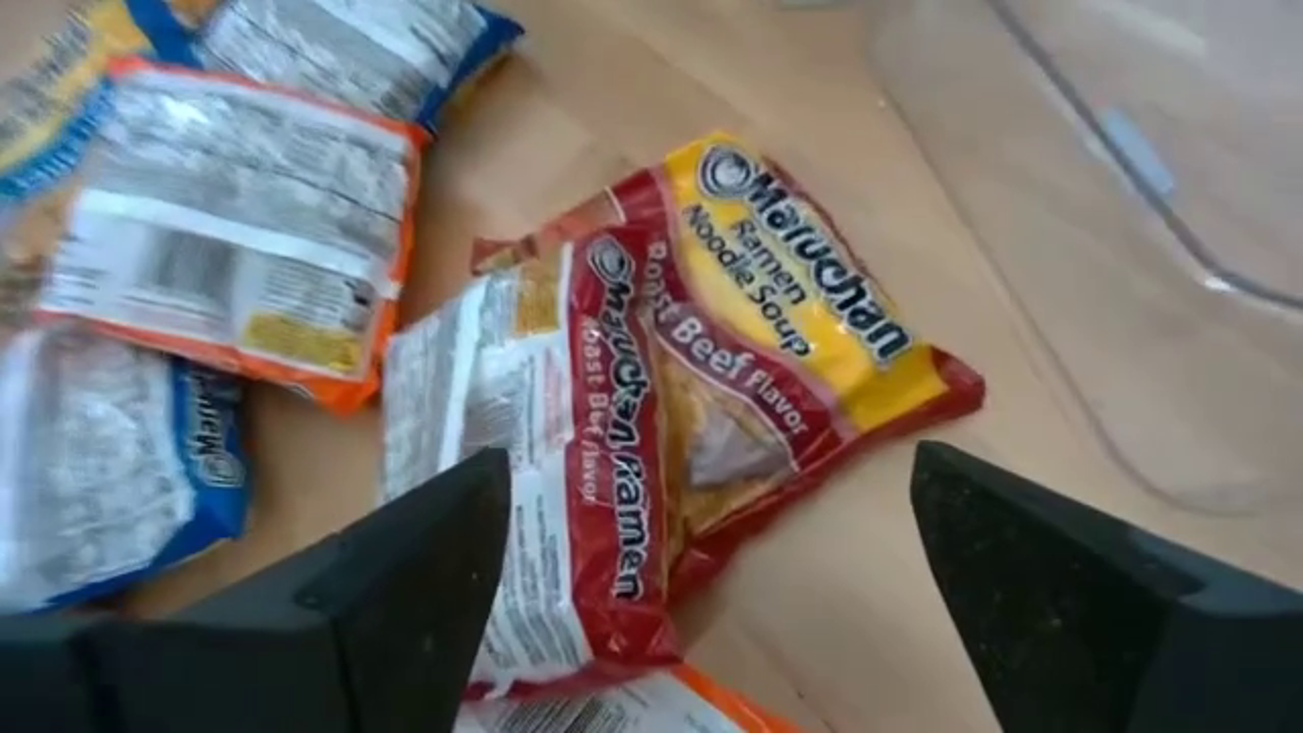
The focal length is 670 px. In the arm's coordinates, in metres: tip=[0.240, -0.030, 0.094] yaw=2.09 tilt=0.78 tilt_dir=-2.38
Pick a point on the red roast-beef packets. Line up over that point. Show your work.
Red roast-beef packets: at (756, 387)
Spot straight below the gripper: (762, 556)
Gap right in the image ≈ 0.003 m
Gap up in the image ≈ 0.041 m
Image right, in the arm's axes = (cos(yaw), sin(yaw)) = (cos(2.09), sin(2.09)) = (-0.496, 0.868)
Image up, in the arm's axes = (-sin(yaw), cos(yaw)) = (-0.868, -0.496)
Move = gap right × image right + gap up × image up = 0.003 × (-0.496, 0.868) + 0.041 × (-0.868, -0.496) = (-0.037, -0.018) m
Target = tip + move = (0.240, -0.030) + (-0.037, -0.018) = (0.203, -0.048) m
Distance to move = √((-0.037)² + (-0.018)²) = 0.041 m
Lined up to begin with (within 0.02 m)? 0.041 ≥ 0.02, so no
